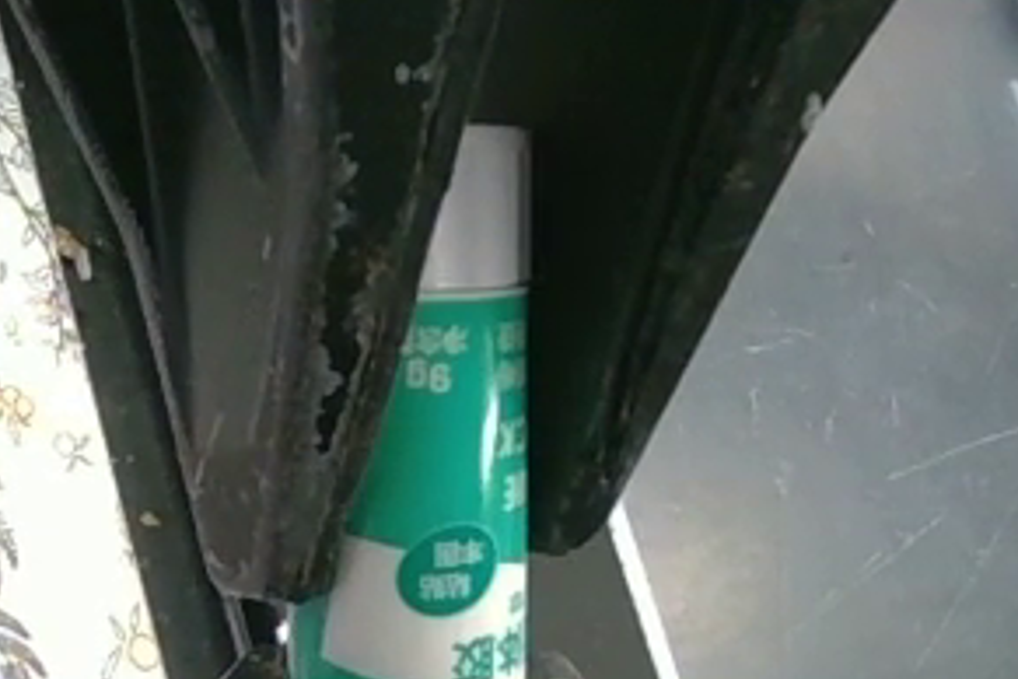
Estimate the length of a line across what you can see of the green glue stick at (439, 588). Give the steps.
Real size ≈ 1.5 cm
Edge pixels: (334, 588), (522, 588)
Apparent size = 522 − 334 = 188 px
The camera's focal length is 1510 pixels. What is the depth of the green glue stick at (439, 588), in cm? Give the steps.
Depth = focal length × real size / apparent size = 1510 × 1.5 / 188 = 12.0 cm
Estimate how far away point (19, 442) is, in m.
0.348
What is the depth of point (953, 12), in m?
0.680
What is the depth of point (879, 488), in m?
0.533
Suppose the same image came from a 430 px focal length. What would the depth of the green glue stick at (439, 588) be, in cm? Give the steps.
Depth = focal length × real size / apparent size = 430 × 1.5 / 188 = 3.4 cm
